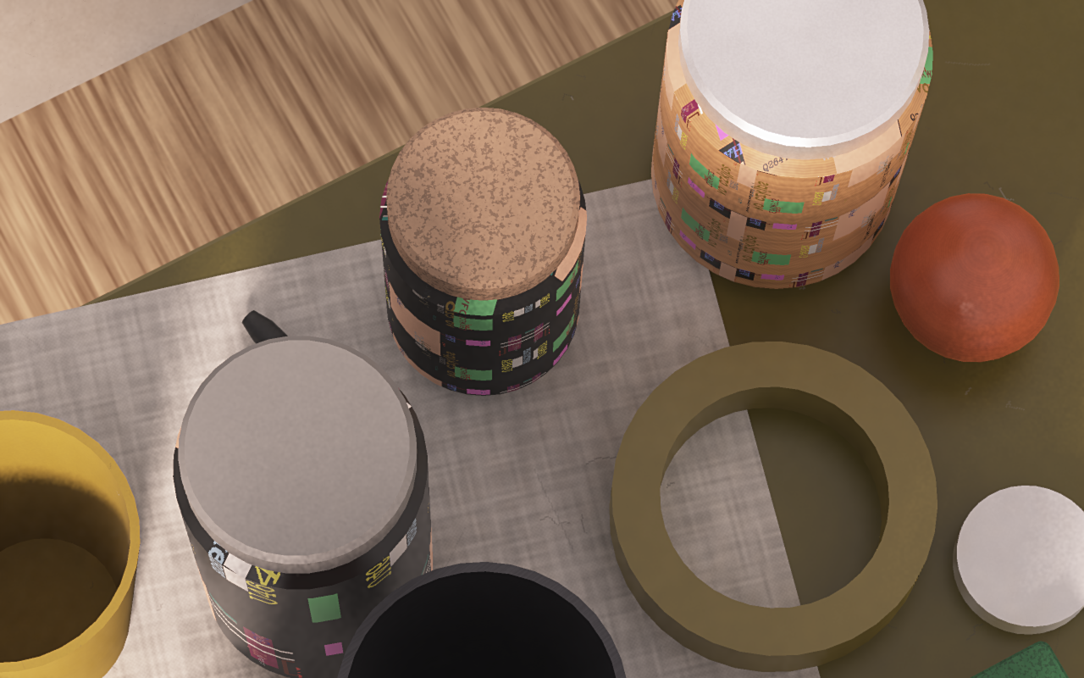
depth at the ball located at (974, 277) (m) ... 1.150
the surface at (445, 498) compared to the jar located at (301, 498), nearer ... jar located at (301, 498)
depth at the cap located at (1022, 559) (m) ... 1.166
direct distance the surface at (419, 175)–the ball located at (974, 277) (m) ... 0.191
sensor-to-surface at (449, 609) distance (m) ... 1.082
